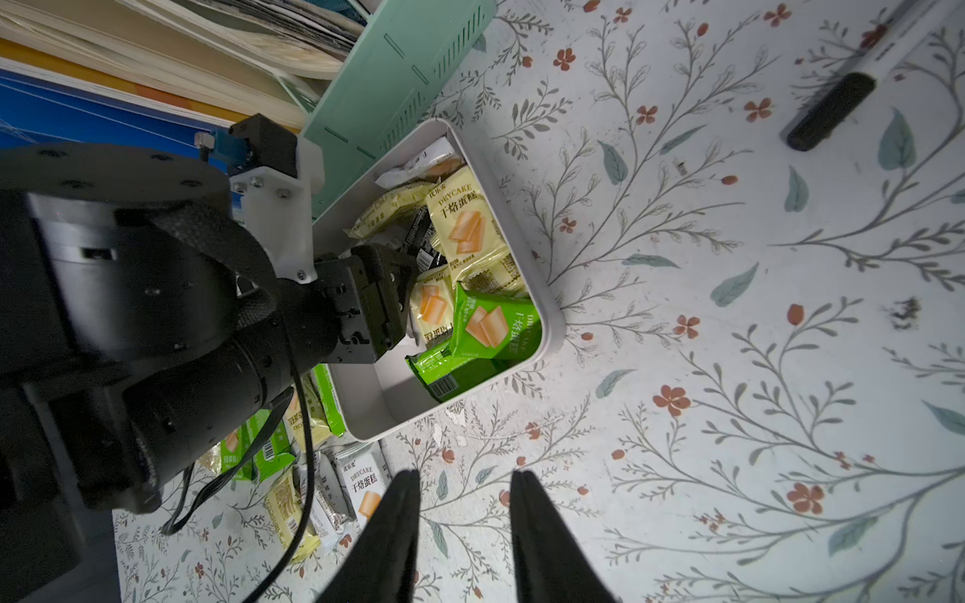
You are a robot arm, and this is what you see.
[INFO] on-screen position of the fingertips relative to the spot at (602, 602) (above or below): Above
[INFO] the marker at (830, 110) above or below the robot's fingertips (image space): Above
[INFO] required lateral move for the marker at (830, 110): Right
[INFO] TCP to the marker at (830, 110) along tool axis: 15.2 cm
